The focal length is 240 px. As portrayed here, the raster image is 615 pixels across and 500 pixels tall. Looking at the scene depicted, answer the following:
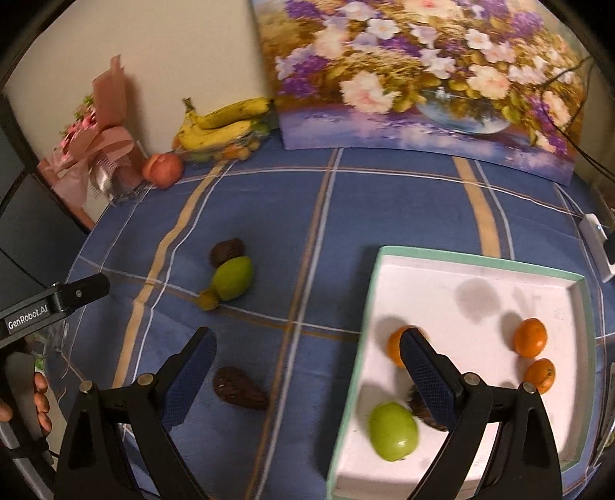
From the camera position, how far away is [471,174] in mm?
271

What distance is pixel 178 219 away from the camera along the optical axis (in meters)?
0.34

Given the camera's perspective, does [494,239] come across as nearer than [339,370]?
No

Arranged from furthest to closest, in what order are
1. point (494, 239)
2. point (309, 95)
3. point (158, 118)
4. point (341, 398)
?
point (158, 118)
point (309, 95)
point (494, 239)
point (341, 398)

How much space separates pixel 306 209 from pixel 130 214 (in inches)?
16.26

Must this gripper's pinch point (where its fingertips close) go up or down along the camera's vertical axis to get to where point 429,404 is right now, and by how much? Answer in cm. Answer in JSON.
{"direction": "down", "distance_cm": 1.9}

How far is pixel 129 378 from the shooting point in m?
0.21

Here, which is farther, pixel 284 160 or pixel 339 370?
pixel 284 160

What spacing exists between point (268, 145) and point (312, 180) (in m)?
0.16

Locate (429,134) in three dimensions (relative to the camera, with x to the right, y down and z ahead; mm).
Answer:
(192, -202, 290)

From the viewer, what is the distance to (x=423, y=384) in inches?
3.12

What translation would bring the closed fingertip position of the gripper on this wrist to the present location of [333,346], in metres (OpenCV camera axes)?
(0.023, 0.037, 0.072)

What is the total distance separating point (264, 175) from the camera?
34.9 cm

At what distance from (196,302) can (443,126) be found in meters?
0.43

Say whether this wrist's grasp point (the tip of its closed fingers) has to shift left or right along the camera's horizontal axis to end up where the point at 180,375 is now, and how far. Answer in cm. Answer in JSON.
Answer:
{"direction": "left", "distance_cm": 4.7}

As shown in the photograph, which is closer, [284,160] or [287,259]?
[287,259]

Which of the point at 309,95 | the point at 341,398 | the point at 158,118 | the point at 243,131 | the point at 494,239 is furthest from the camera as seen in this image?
the point at 158,118

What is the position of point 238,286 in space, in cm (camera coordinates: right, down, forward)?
(-6.9, 2.2, 22.9)

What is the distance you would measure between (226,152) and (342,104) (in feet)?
0.75

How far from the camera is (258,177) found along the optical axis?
0.35 m

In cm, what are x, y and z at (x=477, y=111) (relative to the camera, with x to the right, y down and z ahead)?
(26.1, -23.2, 23.0)

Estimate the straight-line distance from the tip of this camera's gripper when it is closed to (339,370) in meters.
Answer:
0.09

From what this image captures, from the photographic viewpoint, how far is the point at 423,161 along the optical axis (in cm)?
30.3

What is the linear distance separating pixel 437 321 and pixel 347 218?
15.1 centimetres

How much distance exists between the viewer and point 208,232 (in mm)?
309

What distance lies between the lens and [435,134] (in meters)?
0.29

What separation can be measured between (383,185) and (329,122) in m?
0.14
